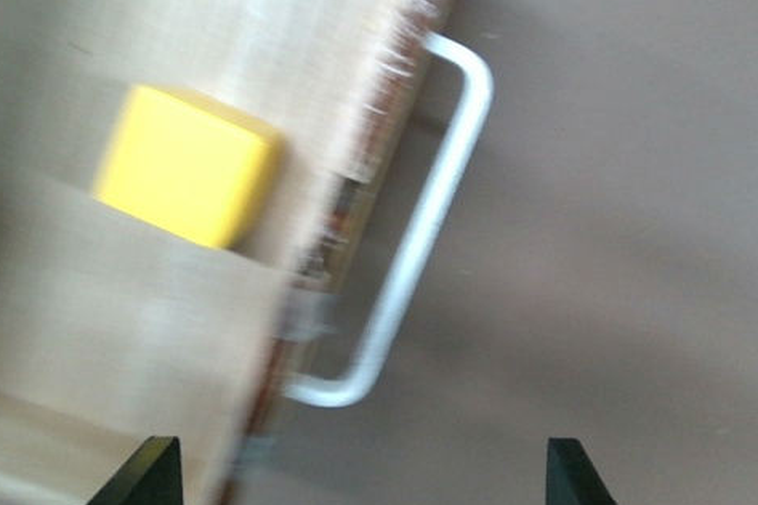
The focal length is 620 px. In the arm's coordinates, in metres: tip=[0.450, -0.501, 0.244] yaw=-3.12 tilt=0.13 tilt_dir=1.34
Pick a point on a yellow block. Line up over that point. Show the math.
Yellow block: pixel (188, 165)
Where the gripper would land: (394, 285)
Error right in the picture ≈ -0.075 m
Error up in the picture ≈ 0.069 m
Picture right, in the arm's axes = (cos(yaw), sin(yaw)) = (cos(-3.12), sin(-3.12)) = (-1.000, -0.022)
Picture up, in the arm's axes = (-sin(yaw), cos(yaw)) = (0.022, -1.000)
Move = error right · picture right + error up · picture up = -0.075 · (-1.000, -0.022) + 0.069 · (0.022, -1.000) = (0.077, -0.067) m
Goal = tip + move = (0.450, -0.501) + (0.077, -0.067) = (0.527, -0.568) m
Distance to move = √(0.077² + (-0.067)²) = 0.102 m
Lined up already (within 0.02 m)? 0.102 ≥ 0.02, so no
